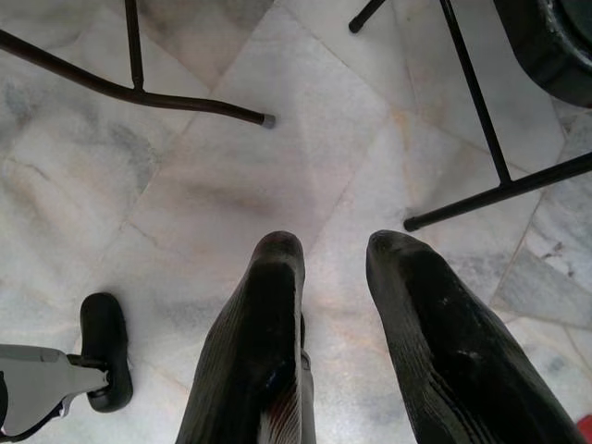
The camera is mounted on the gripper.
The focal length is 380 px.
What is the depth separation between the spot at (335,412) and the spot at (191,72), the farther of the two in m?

~0.105 m.

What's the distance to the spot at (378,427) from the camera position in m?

~0.615 m.

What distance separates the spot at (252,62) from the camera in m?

~0.726 m.

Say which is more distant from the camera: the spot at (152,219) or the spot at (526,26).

The spot at (152,219).

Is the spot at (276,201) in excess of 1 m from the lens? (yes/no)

No.

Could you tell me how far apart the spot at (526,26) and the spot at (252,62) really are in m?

~0.527 m.

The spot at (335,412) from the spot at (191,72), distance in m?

~0.670 m.

